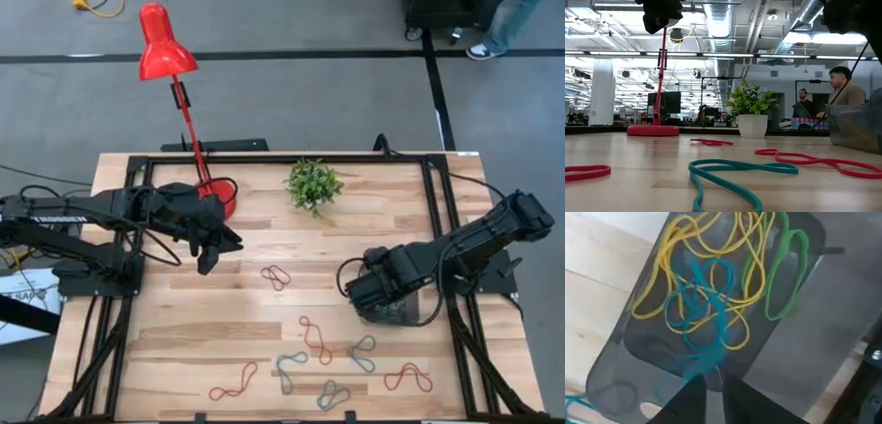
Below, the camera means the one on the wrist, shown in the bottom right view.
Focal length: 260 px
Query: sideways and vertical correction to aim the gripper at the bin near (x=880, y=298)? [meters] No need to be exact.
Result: right: 0.17; up: 0.01
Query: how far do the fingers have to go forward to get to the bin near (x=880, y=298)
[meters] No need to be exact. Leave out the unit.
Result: 0.15
